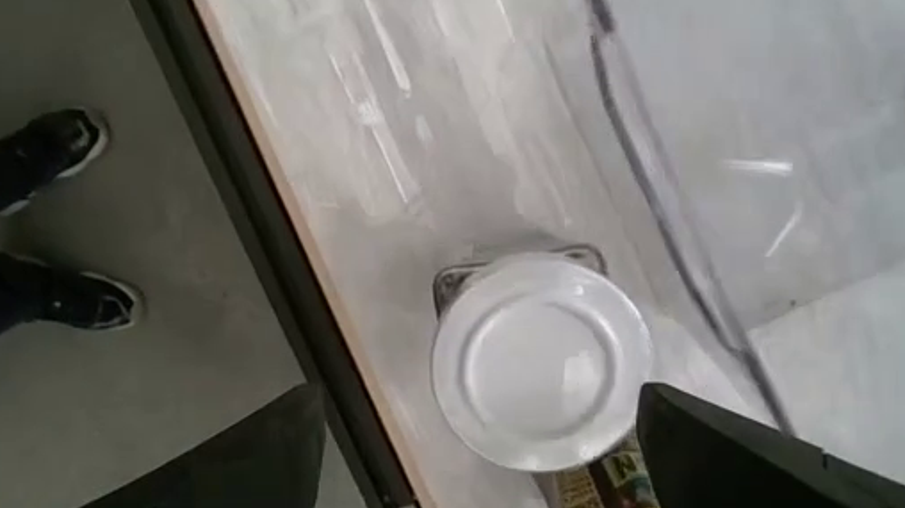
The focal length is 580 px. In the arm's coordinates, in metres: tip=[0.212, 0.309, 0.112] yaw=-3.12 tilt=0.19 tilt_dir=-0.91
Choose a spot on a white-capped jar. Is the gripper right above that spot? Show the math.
White-capped jar: pixel (542, 359)
Going straight down, the gripper lands at: (488, 358)
Error right in the picture ≈ 0.013 m
Error up in the picture ≈ 0.000 m
Picture right, in the arm's axes = (cos(yaw), sin(yaw)) = (cos(-3.12), sin(-3.12)) = (-1.000, -0.022)
Picture up, in the arm's axes = (-sin(yaw), cos(yaw)) = (0.022, -1.000)
Move = error right * picture right + error up * picture up = 0.013 * (-1.000, -0.022) + 0.000 * (0.022, -1.000) = (-0.013, 0.000) m
Goal = tip + move = (0.212, 0.309) + (-0.013, 0.000) = (0.199, 0.309) m
Length of the move = sqrt((-0.013)^2 + 0.000^2) = 0.013 m
Lined up (within 0.02 m)? 0.013 < 0.02, so yes
